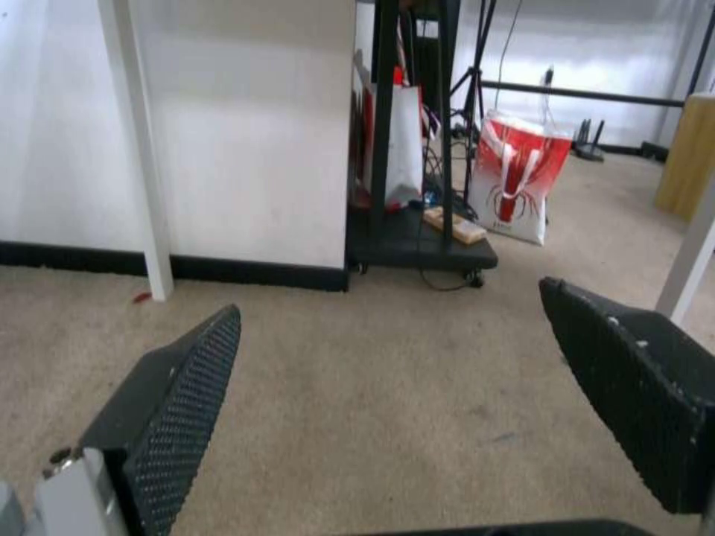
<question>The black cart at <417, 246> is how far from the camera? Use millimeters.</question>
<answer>970mm</answer>
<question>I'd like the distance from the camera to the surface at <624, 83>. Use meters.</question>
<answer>2.679m</answer>
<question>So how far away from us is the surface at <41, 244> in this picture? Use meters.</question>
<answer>0.866m</answer>
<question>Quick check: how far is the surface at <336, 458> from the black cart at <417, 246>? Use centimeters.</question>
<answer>53.1cm</answer>
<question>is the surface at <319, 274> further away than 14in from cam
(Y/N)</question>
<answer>Y</answer>
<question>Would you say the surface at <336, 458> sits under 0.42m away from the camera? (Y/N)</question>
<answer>N</answer>
